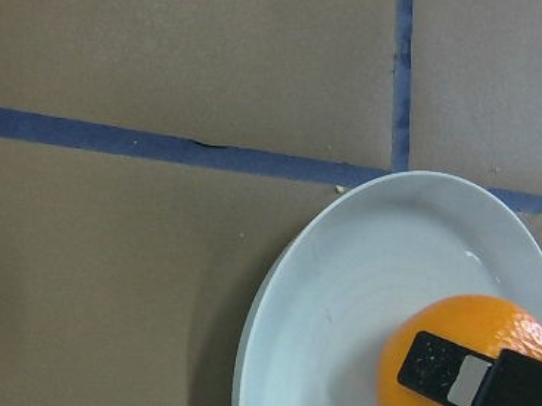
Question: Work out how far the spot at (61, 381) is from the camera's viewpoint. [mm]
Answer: Approximately 227 millimeters.

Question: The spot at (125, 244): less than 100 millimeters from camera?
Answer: No.

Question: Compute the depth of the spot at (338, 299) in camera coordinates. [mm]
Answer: About 292 millimeters from the camera.

